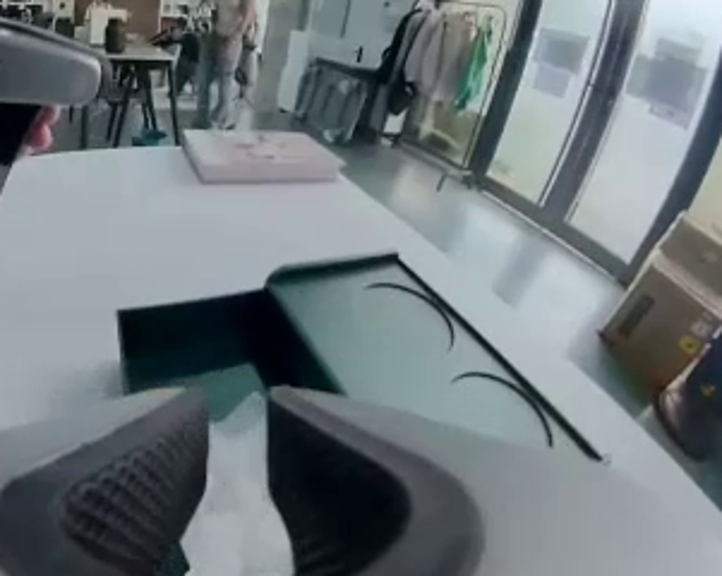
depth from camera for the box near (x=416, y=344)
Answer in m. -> 0.29 m
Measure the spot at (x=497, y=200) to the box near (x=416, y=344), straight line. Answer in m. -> 3.45 m
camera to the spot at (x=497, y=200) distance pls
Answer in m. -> 3.41 m
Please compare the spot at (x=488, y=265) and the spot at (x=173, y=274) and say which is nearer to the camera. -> the spot at (x=173, y=274)
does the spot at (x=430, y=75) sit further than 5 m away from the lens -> no
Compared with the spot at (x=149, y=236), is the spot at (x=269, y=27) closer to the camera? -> no
